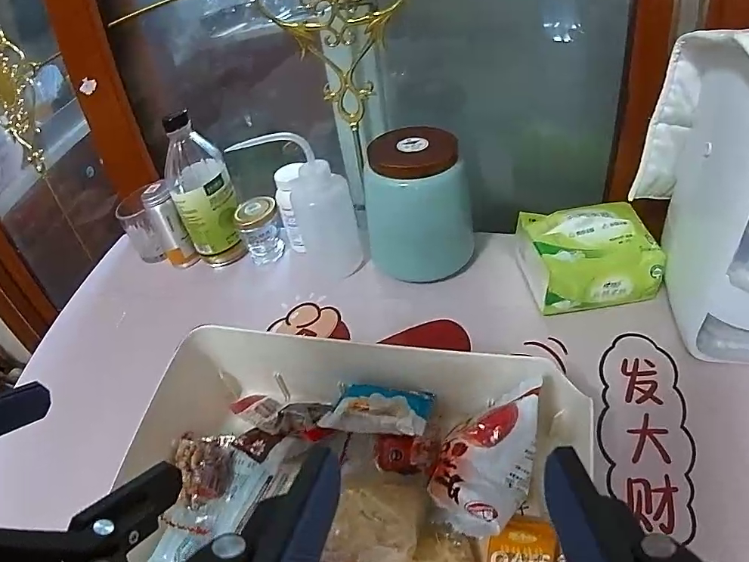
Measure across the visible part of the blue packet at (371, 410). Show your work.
Actual span ≈ 7.0 cm
Edge pixels: (334, 406), (429, 418)
Span in the image = √((429 - 334)² + (418 - 406)²) = 96 px
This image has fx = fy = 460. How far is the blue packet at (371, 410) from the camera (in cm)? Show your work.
Distance from the camera = focal length · actual span / span in the image = 460 · 7.0 / 96 = 33.5 cm
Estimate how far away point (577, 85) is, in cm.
41.9
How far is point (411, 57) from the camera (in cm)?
41.9
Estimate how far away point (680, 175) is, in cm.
38.0
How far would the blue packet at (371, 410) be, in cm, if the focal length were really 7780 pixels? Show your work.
Distance from the camera = focal length · actual span / span in the image = 7780 · 7.0 / 96 = 567.3 cm
